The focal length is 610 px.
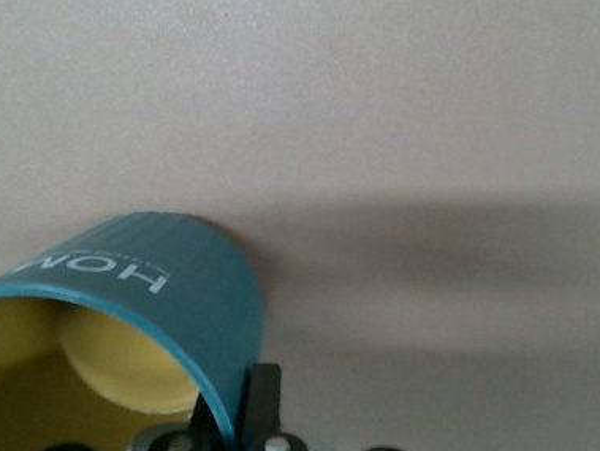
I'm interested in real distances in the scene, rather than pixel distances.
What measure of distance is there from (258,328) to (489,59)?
118mm

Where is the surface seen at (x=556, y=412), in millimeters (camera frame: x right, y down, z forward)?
(93, 67, 228)

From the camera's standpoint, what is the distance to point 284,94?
209 millimetres

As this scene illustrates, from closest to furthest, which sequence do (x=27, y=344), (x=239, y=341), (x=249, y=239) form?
(x=239, y=341) → (x=27, y=344) → (x=249, y=239)

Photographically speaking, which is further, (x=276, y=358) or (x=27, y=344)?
(x=276, y=358)

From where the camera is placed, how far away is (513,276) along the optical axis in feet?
0.72

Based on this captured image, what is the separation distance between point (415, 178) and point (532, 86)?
0.163ft

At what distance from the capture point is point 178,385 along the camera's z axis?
0.22 m

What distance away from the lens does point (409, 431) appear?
0.23 metres

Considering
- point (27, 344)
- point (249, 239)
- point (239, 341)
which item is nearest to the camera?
point (239, 341)

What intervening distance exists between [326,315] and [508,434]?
0.262 ft

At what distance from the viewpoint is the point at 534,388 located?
226mm

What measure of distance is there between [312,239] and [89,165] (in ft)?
0.28

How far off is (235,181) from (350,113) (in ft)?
0.15

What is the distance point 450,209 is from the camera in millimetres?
215

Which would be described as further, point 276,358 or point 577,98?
point 276,358

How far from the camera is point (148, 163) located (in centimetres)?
21.7

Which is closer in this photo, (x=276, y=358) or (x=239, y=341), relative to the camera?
(x=239, y=341)

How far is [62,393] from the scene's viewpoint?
0.21 m

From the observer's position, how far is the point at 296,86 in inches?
8.22

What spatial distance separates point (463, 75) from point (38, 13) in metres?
0.15

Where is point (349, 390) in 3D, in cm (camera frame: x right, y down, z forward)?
(1.8, 6.0, 23.0)

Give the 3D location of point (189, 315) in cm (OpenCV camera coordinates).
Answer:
(-2.7, 2.1, 14.8)
